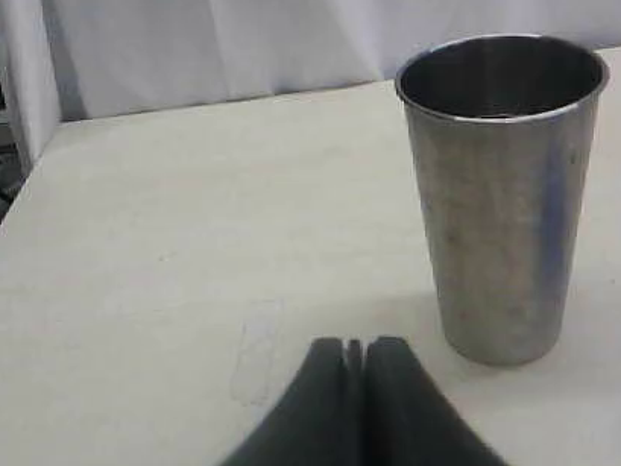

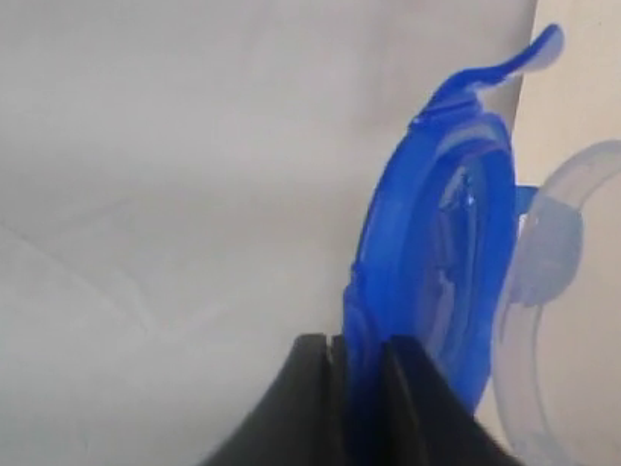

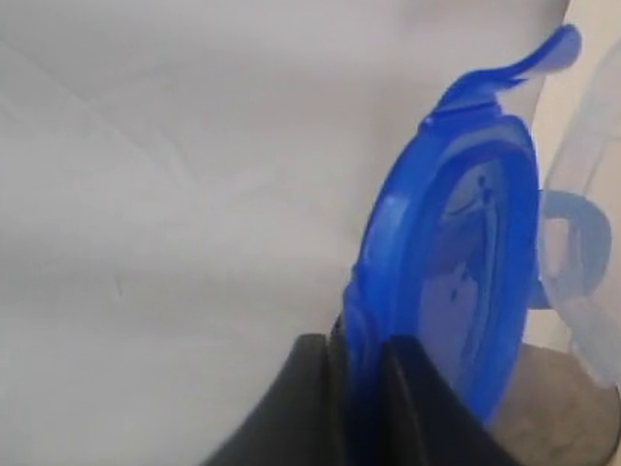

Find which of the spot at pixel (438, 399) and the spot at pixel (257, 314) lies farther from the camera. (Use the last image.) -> spot at pixel (257, 314)
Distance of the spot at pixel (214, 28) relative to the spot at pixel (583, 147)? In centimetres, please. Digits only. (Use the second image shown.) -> 23.8
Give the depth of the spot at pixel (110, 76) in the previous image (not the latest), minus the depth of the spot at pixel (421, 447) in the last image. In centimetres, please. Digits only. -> 38.2
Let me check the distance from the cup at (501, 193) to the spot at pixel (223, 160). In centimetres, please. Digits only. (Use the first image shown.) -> 35.0
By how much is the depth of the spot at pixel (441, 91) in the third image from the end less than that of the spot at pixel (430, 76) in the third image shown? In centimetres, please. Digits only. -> 15.8
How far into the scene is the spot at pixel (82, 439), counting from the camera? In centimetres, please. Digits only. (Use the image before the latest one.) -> 49.3
